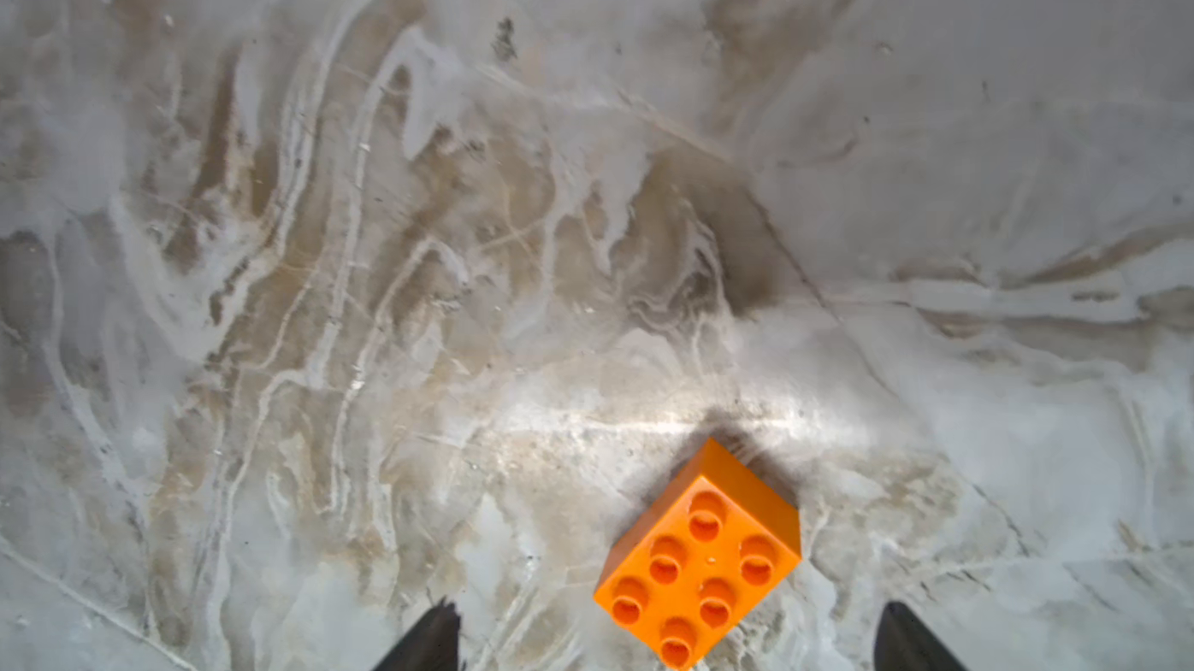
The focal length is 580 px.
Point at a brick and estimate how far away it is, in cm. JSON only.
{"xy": [698, 564], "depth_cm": 14.4}
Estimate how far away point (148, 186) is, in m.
0.167
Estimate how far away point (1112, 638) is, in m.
0.149
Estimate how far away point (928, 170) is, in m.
0.130
